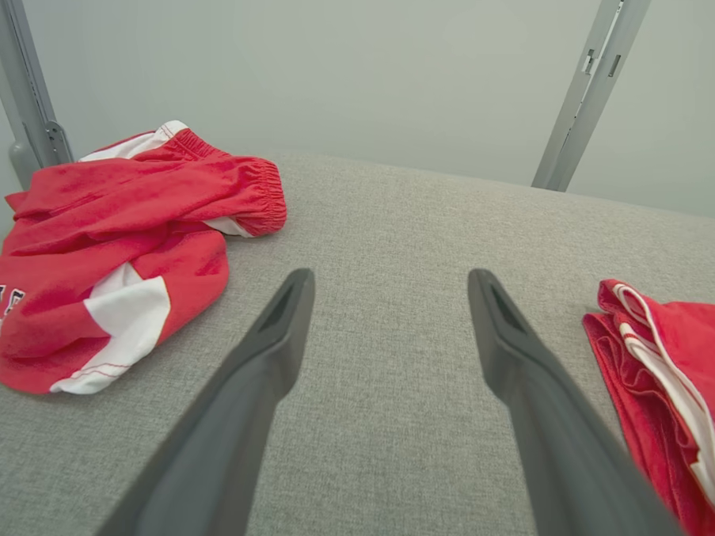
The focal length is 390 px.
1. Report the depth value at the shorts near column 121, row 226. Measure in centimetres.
23.3
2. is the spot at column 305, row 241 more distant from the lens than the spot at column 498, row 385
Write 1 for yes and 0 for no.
1
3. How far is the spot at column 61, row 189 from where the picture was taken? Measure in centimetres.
26.3
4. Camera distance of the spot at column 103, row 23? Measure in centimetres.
66.2
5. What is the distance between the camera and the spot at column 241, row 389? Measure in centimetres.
7.0
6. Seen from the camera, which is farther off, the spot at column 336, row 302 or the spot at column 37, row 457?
spot at column 336, row 302
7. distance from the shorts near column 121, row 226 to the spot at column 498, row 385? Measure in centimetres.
23.4
